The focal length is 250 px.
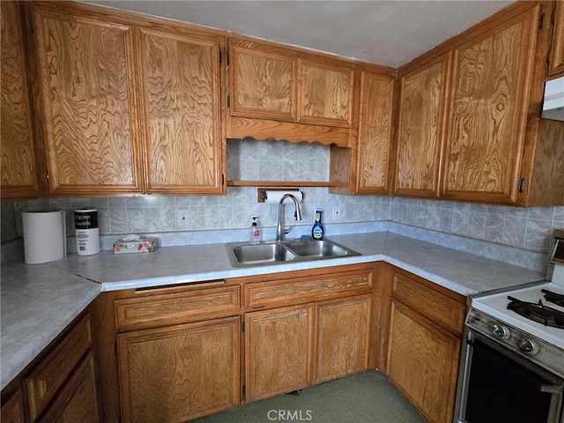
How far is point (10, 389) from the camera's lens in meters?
0.67

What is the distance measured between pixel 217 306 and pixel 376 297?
3.54ft

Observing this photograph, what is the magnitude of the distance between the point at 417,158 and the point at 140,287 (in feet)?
6.23

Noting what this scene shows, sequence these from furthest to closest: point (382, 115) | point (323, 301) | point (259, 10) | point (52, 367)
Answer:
point (382, 115) → point (323, 301) → point (259, 10) → point (52, 367)

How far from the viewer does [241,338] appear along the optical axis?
1427 mm

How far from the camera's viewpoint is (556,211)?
4.30 ft

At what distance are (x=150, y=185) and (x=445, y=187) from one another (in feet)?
5.90

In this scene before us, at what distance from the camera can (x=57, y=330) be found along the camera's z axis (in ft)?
2.65

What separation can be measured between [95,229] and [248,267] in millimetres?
993

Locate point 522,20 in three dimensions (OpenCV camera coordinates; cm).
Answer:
(112, -89, 116)

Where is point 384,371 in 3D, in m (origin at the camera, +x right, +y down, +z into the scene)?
(0.72, 1.12, 1.74)

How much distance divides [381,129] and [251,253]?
1.37 meters

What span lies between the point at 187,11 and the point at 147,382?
1.95m

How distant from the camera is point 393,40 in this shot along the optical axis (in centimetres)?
152

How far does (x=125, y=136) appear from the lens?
1367mm

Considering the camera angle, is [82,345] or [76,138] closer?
[82,345]

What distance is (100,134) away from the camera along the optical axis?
1327mm

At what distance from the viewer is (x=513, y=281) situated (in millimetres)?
1265

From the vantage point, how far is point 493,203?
4.28 ft

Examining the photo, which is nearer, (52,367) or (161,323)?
(52,367)

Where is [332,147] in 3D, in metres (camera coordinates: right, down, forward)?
(0.43, -0.55, 2.12)

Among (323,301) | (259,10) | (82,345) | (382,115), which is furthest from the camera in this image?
(382,115)

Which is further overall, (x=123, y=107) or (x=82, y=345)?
(x=123, y=107)
